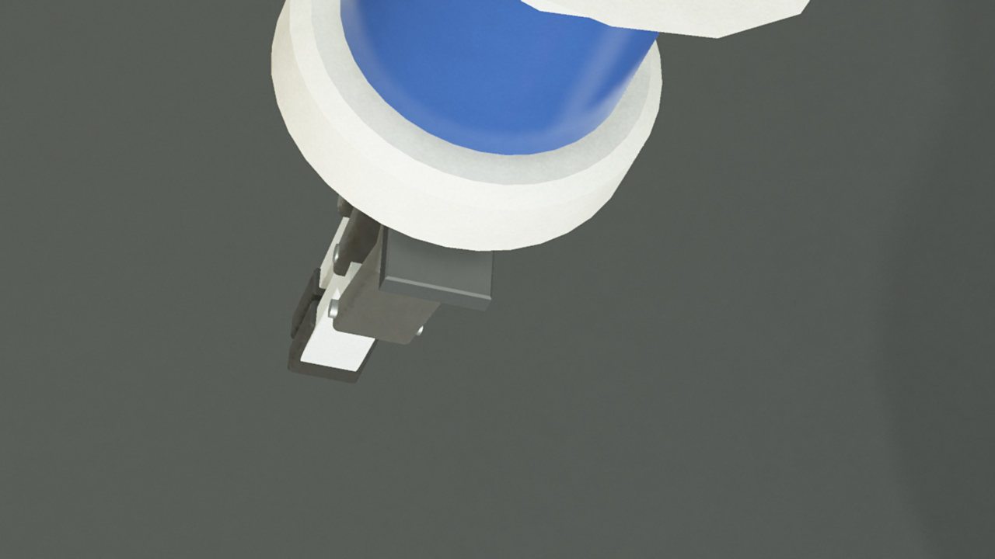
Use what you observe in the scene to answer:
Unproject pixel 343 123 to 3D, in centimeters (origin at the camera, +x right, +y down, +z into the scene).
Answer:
(-3.2, -3.2, 65.7)

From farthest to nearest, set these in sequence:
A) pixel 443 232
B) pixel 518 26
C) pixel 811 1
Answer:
1. pixel 811 1
2. pixel 443 232
3. pixel 518 26

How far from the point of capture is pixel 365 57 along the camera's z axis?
2.149 feet

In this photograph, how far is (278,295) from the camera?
1.182 meters

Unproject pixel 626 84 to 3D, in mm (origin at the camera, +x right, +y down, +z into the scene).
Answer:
(27, -40, 659)

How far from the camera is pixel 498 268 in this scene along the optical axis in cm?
118.9

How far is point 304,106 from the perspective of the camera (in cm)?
66.5

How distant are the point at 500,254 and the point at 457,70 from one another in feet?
1.824

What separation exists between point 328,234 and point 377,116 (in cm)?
53.8

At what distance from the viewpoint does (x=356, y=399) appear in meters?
1.162

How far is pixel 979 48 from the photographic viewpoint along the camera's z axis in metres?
1.238

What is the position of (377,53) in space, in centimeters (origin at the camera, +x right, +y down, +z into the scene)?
(-2.4, -4.6, 65.0)

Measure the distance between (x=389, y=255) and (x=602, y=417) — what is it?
496mm

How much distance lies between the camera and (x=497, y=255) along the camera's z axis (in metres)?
1.191

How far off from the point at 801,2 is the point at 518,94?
0.100 meters

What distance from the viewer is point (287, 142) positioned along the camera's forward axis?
3.980 feet

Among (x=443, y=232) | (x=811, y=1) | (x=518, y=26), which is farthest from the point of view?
(x=811, y=1)

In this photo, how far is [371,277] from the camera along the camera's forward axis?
2.293 ft

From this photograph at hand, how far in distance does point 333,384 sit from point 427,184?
51.4cm

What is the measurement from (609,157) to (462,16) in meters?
0.061

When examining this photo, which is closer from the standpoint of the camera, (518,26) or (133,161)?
(518,26)

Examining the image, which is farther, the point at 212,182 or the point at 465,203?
the point at 212,182
